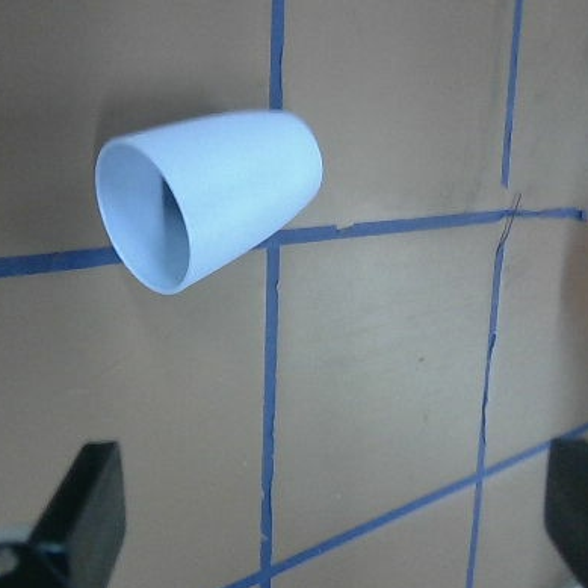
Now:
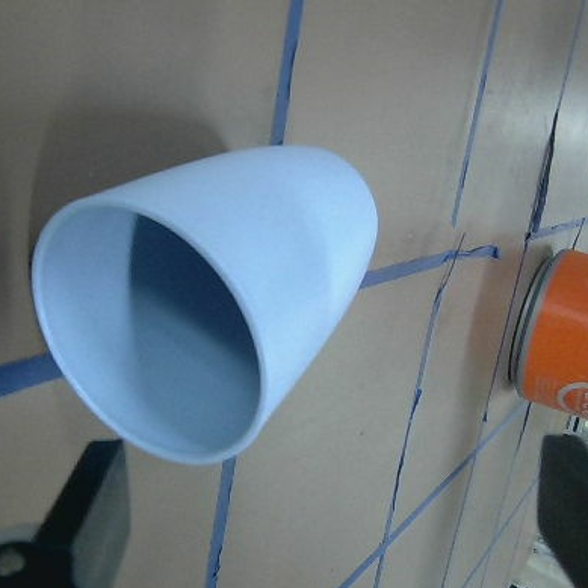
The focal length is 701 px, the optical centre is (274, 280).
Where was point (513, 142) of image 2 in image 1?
[580, 109]
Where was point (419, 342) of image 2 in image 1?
[484, 289]
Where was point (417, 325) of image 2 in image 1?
[477, 273]
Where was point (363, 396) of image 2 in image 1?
[415, 328]
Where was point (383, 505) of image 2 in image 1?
[468, 435]
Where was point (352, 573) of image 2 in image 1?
[439, 490]
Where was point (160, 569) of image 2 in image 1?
[217, 421]
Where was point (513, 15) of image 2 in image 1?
out of view
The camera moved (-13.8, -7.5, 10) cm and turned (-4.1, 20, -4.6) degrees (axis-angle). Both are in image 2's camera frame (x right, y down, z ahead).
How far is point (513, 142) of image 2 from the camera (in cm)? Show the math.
In image 1: (580, 109)
Lens distortion: small
Corrected for the turn = (580, 109) rotated by (4.1, -20, 4.6) degrees = (334, 86)
Disparity in x = 334 - 513 = -179 px
Pixels from centre = 334 - 274 = 60 px
Depth = (focal length * move right - pixels from centre * move ahead) / disparity = (701 * (-13.8) - 60 * 10) / (-179) = (-9673.8 - 600) / (-179) = -10273.8 / (-179) = 57.4 cm
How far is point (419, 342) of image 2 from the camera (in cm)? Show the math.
In image 1: (484, 289)
Lens distortion: small
Corrected for the turn = (484, 289) rotated by (4.1, -20, 4.6) degrees = (234, 245)
Disparity in x = 234 - 419 = -185 px
Pixels from centre = 234 - 274 = -40 px
Depth = (focal length * move right - pixels from centre * move ahead) / disparity = (701 * (-13.8) - (-40) * 10) / (-185) = (-9673.8 - (-400)) / (-185) = -9273.8 / (-185) = 50.1 cm
